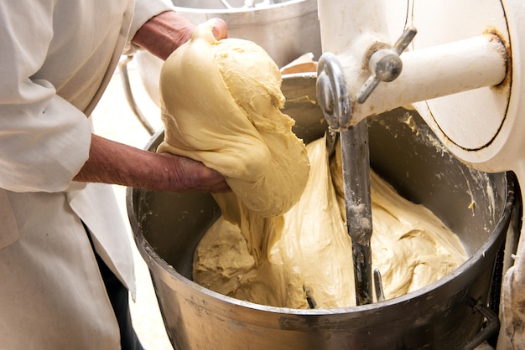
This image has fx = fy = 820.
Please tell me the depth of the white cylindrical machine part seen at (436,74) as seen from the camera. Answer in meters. approximately 1.059 m
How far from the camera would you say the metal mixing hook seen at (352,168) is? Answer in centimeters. approximately 120.8 cm
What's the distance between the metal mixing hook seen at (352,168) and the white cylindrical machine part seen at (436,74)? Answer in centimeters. approximately 21.2 cm
